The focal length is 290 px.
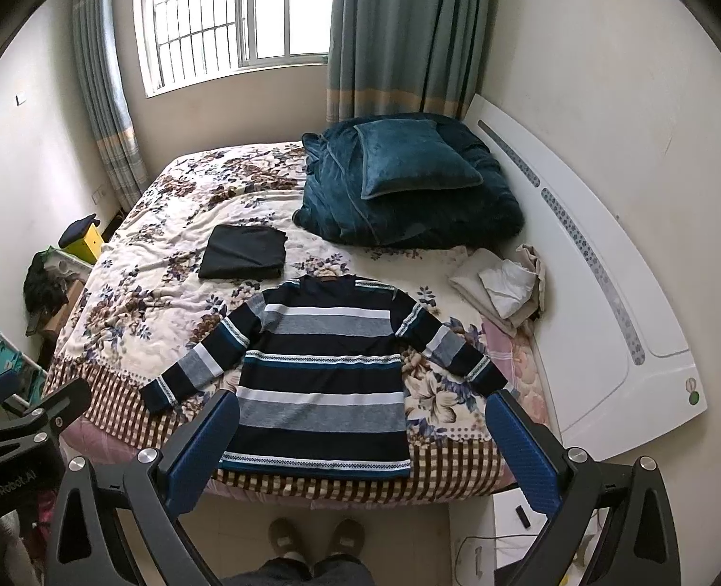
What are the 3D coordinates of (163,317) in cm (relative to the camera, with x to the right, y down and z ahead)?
(-68.7, 7.8, 85.5)

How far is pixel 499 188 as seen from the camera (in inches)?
38.14

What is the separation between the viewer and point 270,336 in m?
0.84

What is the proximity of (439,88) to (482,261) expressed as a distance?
4.055 feet

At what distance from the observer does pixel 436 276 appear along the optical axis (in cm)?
102.0

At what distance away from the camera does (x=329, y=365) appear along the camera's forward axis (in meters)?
0.79

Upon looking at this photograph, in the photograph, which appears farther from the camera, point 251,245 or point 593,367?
point 251,245

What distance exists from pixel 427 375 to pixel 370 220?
0.54 metres

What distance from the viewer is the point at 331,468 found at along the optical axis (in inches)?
23.96

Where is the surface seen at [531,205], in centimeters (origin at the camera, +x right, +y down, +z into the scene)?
(65.1, -34.2, 94.8)

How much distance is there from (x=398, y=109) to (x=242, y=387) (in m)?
1.79

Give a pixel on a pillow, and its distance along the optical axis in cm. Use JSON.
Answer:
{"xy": [412, 179], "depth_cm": 91.8}

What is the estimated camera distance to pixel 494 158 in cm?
120.5

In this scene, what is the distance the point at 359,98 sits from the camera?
5.065ft

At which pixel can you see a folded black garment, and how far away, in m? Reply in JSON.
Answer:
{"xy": [243, 253], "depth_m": 0.992}

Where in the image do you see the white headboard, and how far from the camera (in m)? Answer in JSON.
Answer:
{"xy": [602, 306], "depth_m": 0.595}

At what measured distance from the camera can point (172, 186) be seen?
1365 mm

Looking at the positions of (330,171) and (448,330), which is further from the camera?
(330,171)

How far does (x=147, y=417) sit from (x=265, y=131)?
6.195 ft

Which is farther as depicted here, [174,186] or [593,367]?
[174,186]
